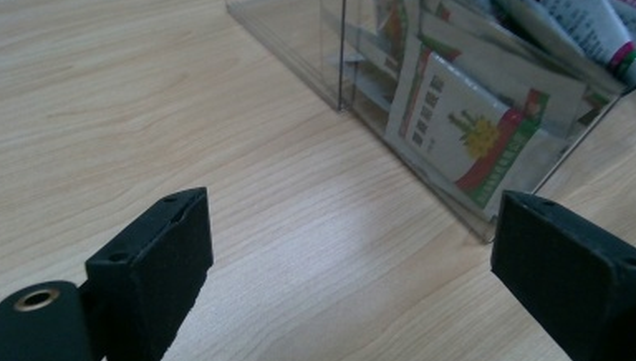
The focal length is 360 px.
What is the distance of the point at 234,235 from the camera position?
0.188m

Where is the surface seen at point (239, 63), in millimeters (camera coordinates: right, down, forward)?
(-63, -94, 289)

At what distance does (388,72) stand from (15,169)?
22.9cm

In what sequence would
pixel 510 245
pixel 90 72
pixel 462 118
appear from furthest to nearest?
pixel 90 72
pixel 462 118
pixel 510 245

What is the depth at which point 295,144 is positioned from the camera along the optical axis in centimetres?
23.1

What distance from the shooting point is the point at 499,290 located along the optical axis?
17.0cm

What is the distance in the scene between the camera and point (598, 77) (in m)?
0.109

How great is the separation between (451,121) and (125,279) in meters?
0.151

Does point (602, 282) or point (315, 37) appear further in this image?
point (315, 37)

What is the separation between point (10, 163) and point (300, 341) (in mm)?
209

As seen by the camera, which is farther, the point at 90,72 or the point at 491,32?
the point at 90,72

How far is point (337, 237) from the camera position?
0.616ft

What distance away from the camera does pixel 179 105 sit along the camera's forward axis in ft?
0.839

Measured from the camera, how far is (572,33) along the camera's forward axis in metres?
0.164

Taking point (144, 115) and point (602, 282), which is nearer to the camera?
point (602, 282)

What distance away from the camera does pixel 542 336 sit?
15.6 cm

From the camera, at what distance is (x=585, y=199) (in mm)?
205

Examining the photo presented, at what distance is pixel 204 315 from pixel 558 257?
14.2 centimetres

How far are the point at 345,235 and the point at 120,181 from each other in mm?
136

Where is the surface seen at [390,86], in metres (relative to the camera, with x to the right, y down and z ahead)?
(0.040, -0.052, 0.200)

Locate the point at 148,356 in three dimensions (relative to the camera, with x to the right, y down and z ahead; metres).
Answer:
(-0.032, 0.033, 0.067)

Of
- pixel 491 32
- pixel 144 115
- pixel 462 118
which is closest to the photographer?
pixel 491 32

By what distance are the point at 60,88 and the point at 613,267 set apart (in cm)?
33.0
